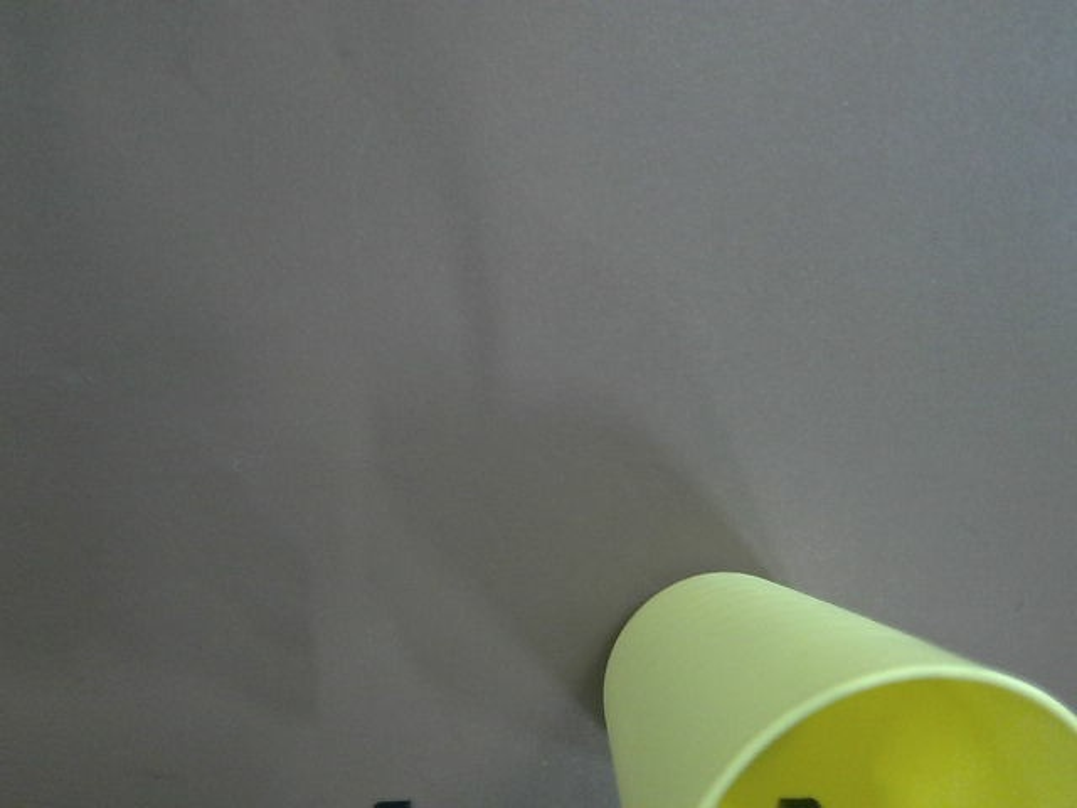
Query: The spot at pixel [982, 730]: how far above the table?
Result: Its height is 2.3 inches.
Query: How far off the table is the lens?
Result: It's 7.0 inches up.
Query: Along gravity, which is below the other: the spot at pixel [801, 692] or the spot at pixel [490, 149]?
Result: The spot at pixel [490, 149] is lower.
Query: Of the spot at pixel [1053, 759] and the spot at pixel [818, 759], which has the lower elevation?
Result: The spot at pixel [818, 759] is lower.
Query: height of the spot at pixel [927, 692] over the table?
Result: It's 1.8 inches up.
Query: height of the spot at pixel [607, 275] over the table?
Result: It's 0.0 inches up.
